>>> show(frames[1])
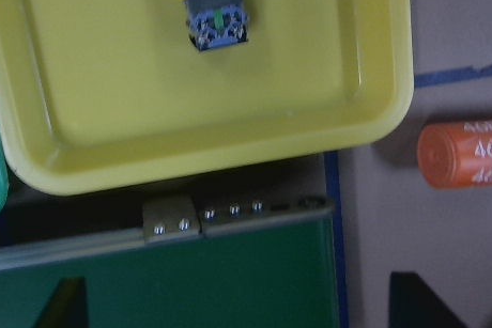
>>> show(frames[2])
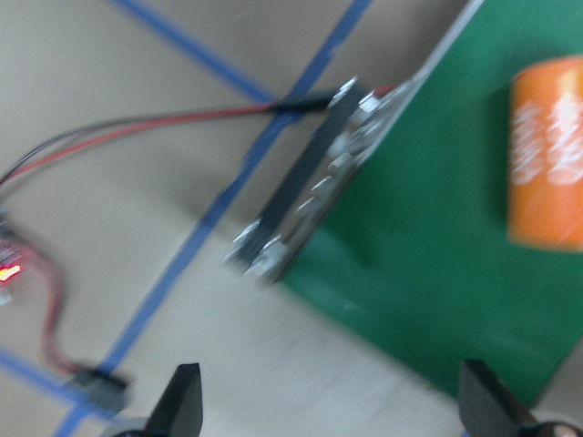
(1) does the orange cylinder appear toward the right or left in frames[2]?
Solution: Right.
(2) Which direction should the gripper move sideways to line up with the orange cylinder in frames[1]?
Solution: Right.
